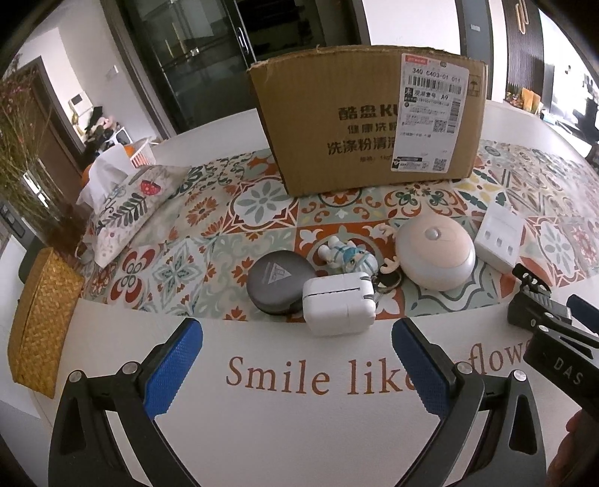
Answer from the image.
I'd like to know the distance between the white charger near column 339, row 303 and the grey round case near column 278, row 287. [centimetres] Answer in JSON. Answer: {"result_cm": 5.4}
What's the length of the vector from the round pink lamp near column 436, row 254 to the small figurine near column 350, row 256 (centimetres)? Answer in JSON. Answer: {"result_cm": 6.7}
Is the bare tabletop near column 284, row 430 more distant from the camera than 26 centimeters? Answer in JSON. Answer: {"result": false}
The white charger near column 339, row 303 is how far from the camera (centimetres)? Answer in JSON. Answer: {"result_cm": 13.1}
which one is more distant the round pink lamp near column 436, row 254 or the cardboard box near column 368, row 120
Answer in JSON. Answer: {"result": "cardboard box"}
Which lies at a shorter distance from the camera: the grey round case near column 278, row 287 or the point at column 375, row 225? Answer in JSON. Answer: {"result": "grey round case near column 278, row 287"}
Which sits further from the lens, the point at column 400, row 76 or the point at column 468, row 122? Answer in JSON. Answer: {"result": "point at column 468, row 122"}
depth of the small figurine near column 350, row 256
[centimetres] Answer in JSON. Answer: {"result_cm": 17.2}
